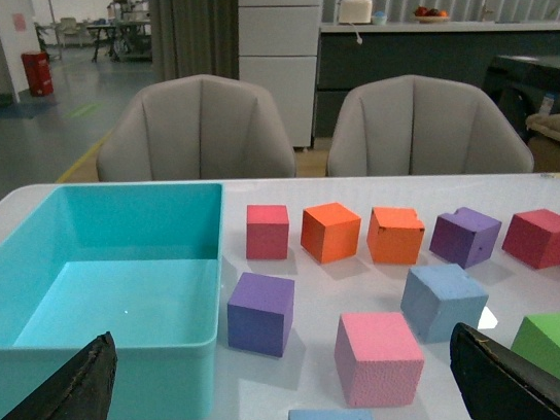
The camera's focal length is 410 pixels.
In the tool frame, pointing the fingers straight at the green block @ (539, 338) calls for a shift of 11 inches to the right and 8 inches down.
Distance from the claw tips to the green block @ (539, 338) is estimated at 15 inches.
